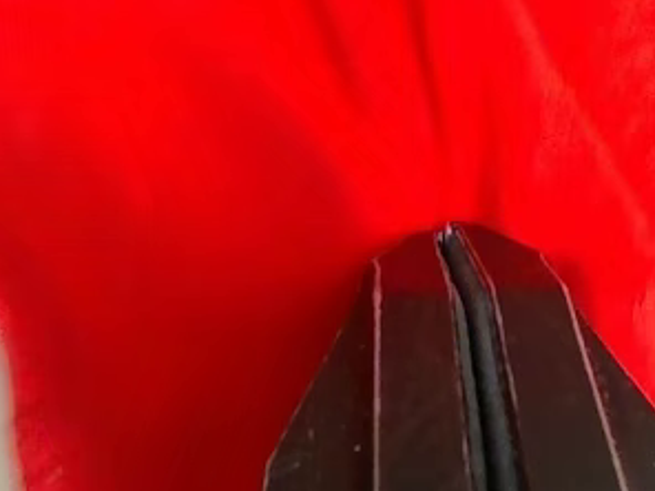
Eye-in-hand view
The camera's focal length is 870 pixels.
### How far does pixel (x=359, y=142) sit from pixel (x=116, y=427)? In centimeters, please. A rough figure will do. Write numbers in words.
Four centimetres

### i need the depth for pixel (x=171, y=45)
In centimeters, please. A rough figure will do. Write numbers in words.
Nine centimetres

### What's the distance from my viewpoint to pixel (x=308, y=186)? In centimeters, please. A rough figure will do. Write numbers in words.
Nine centimetres

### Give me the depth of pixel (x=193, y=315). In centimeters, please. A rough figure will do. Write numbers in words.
Nine centimetres

